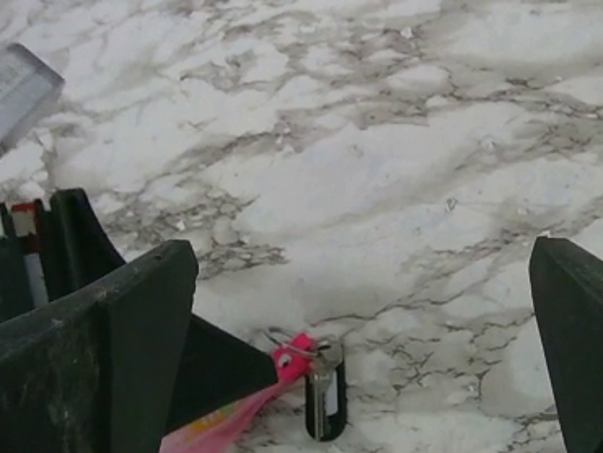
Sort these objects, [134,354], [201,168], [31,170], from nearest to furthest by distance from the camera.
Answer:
[134,354] → [201,168] → [31,170]

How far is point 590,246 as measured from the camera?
0.309 m

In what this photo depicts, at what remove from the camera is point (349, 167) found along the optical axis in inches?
15.89

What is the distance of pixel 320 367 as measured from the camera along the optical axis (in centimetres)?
34.2

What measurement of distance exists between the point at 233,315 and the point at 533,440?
0.182 metres

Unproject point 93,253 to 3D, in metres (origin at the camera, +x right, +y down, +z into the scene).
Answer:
(-0.078, 0.010, 0.260)

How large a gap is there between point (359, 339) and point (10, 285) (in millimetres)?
171

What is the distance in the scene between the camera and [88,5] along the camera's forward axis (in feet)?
2.149

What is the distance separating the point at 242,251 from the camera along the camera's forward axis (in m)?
0.408

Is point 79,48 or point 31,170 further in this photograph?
point 79,48

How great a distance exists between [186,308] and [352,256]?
22.6 centimetres

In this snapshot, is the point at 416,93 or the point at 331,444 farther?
the point at 416,93

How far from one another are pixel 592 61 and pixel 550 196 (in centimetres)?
9.8

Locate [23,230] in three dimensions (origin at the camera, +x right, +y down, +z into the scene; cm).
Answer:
(-9.9, 0.1, 24.6)

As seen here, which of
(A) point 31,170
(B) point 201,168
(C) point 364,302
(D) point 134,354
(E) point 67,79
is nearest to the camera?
(D) point 134,354

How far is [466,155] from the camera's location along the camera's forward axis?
1.210 ft

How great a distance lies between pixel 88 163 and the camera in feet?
1.707

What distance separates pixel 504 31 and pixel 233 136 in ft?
0.662

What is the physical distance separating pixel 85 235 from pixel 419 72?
0.821 feet

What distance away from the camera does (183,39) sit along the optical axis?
1.819 feet

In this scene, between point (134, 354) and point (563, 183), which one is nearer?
point (134, 354)

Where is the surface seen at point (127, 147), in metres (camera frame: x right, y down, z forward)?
(-0.131, -0.062, 0.510)

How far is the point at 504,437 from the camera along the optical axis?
28.7 centimetres
